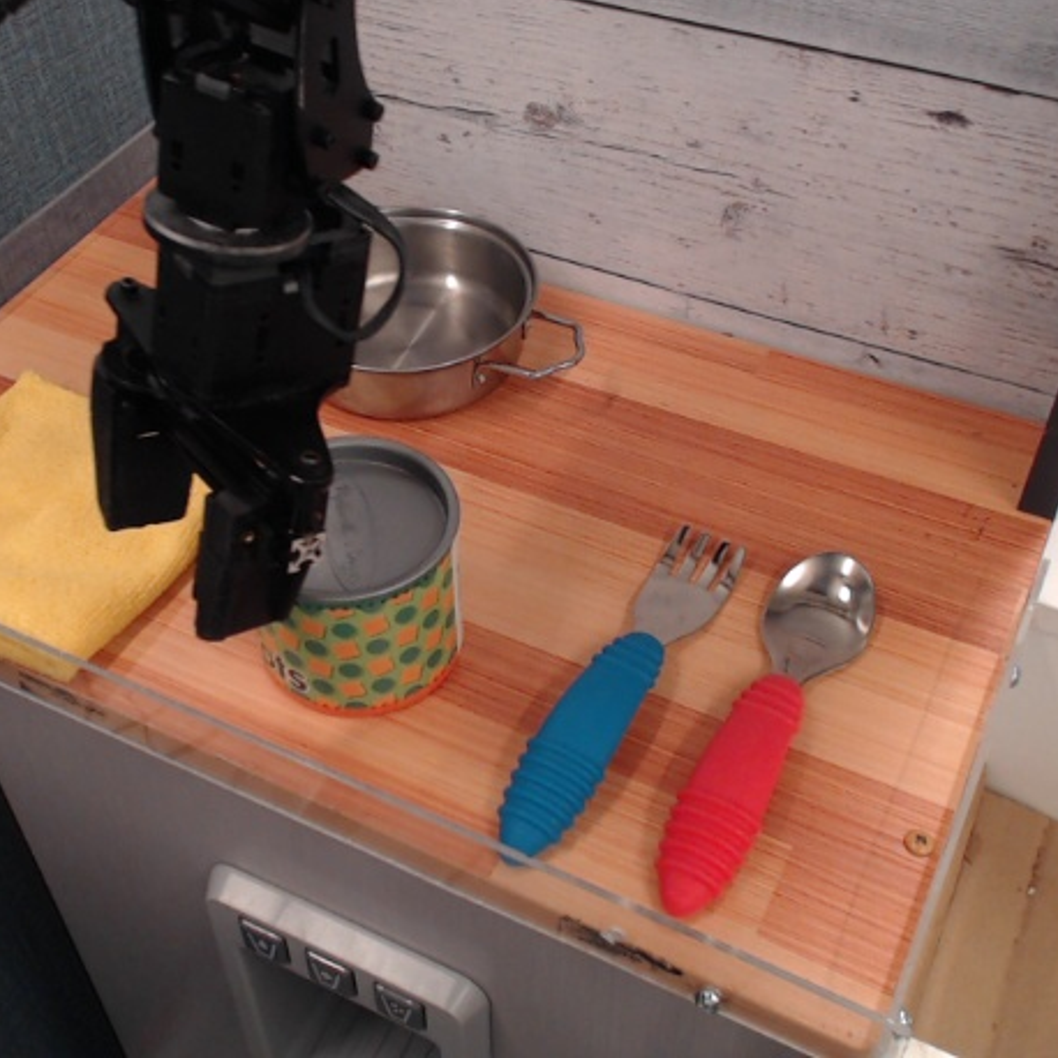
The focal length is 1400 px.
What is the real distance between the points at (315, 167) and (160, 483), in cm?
12.5
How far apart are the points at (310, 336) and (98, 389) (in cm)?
6.9
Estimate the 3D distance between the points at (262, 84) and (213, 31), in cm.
3.7
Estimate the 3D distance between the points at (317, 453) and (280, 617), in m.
0.062
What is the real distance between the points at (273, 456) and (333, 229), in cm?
5.8
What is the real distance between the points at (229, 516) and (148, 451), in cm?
7.1
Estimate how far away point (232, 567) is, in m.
0.348
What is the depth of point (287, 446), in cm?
33.9
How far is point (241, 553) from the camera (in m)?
0.346
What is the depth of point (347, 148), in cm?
33.6
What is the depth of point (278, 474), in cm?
34.8
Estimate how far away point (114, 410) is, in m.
0.385
